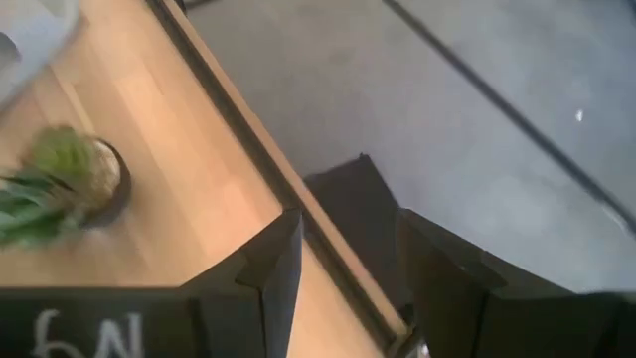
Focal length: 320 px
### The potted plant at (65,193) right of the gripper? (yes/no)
no

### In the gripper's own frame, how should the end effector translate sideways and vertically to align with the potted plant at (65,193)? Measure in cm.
23.7 to the left; 5.8 down

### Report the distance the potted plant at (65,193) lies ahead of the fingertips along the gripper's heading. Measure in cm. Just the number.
16.7

